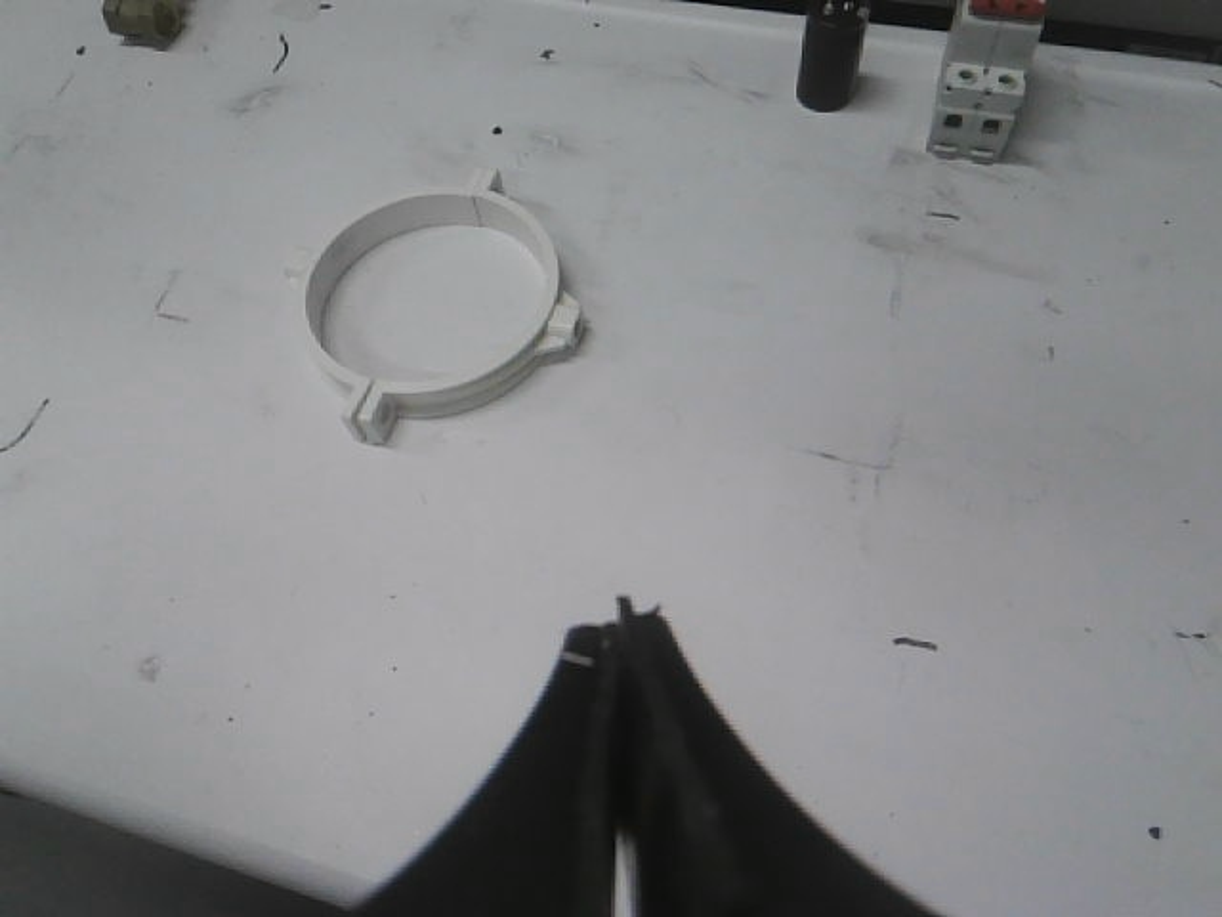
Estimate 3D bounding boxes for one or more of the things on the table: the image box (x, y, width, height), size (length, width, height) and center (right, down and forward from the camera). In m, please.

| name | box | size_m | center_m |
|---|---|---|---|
| white plastic ring | [306, 170, 276, 275] | [0.122, 0.120, 0.021] | [-0.081, -0.075, 0.435] |

